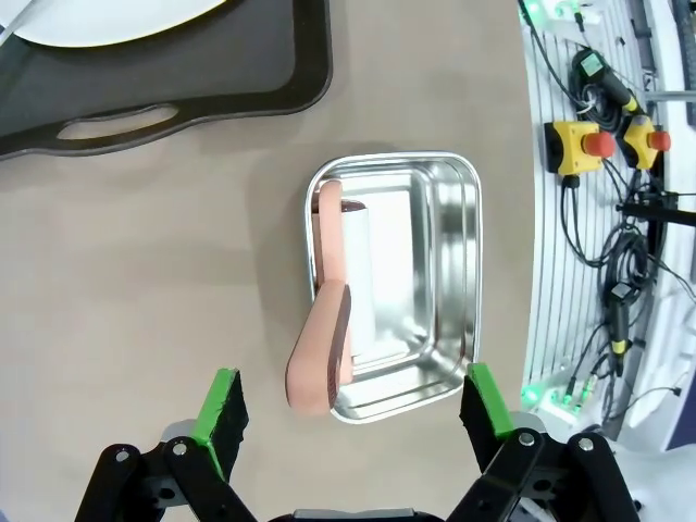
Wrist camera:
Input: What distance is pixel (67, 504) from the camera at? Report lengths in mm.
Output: 255 millimetres
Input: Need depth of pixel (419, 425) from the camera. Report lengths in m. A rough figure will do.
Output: 0.37 metres
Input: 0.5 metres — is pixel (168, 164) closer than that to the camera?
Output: yep
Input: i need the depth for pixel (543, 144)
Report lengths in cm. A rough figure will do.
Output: 54 centimetres
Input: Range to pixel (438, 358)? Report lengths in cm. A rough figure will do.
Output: 33 centimetres
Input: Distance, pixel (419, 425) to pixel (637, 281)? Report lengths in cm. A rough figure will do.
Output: 64 centimetres
